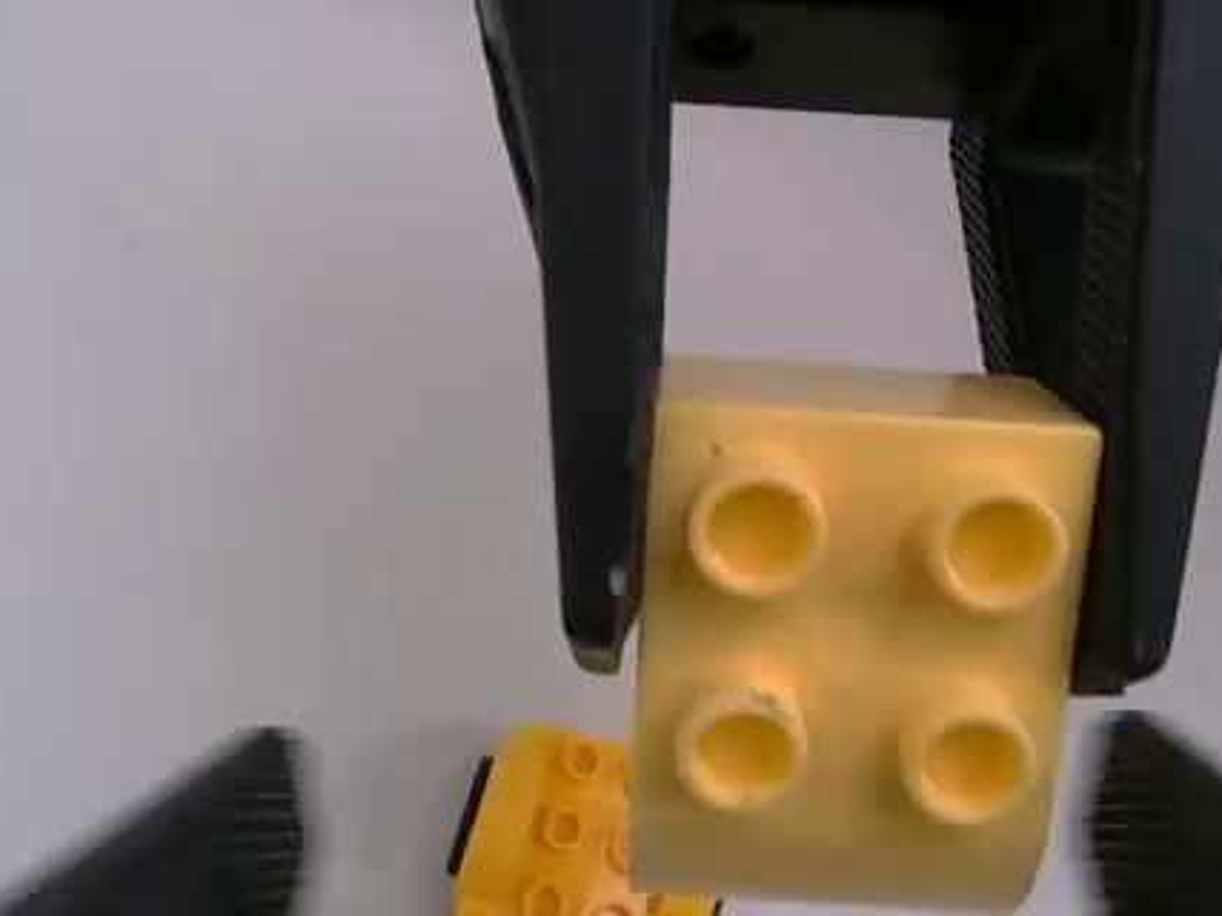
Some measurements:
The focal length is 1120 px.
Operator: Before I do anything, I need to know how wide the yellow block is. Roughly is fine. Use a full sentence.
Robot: To fit around the yellow block, the fingers should spread 3 cm.
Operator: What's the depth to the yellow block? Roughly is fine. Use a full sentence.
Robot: From the look of it, the yellow block is 8 cm from the camera.
